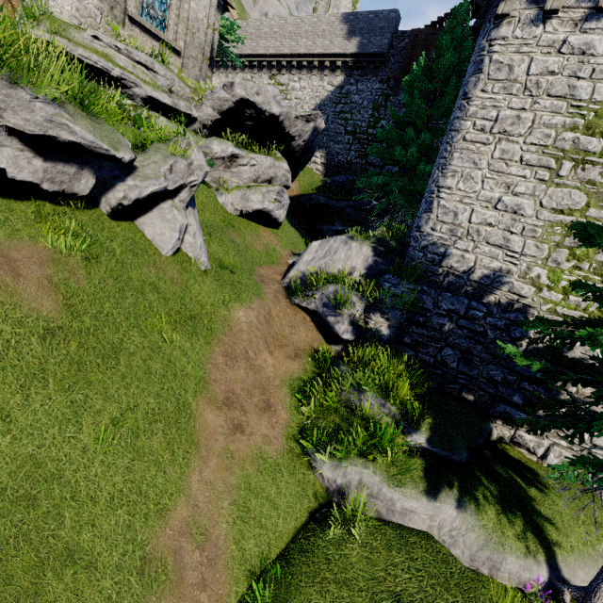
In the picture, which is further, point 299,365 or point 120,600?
point 299,365

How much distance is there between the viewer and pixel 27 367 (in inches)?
167

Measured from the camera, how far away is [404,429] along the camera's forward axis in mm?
6645

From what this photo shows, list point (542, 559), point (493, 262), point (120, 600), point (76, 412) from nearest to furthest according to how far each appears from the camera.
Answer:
point (120, 600)
point (76, 412)
point (542, 559)
point (493, 262)

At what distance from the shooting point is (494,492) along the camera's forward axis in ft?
20.5

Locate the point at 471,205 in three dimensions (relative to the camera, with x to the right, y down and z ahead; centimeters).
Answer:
(469, -264, 831)

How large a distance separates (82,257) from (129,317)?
4.52 feet

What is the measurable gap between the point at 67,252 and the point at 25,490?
12.4ft

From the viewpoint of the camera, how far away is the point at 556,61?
23.4 ft

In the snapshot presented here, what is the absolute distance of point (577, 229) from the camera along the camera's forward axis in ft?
16.8

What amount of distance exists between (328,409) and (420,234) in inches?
228

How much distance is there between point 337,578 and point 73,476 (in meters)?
4.16

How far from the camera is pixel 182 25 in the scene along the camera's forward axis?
13.8 m

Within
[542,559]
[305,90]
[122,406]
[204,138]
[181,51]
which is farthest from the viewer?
[305,90]

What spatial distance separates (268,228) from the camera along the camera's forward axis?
47.2 feet

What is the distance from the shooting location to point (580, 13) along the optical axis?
685 centimetres

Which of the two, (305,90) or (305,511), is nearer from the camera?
(305,511)

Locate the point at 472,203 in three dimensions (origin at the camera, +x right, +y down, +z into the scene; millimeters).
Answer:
(4706, -2709, 8297)

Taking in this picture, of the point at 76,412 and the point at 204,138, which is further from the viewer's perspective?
the point at 204,138

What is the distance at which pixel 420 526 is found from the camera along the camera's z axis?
19.1ft

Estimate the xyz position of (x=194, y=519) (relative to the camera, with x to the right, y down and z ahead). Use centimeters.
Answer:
(-164, 335, 462)

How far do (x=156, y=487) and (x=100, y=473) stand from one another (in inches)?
32.3

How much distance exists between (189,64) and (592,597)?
70.1ft
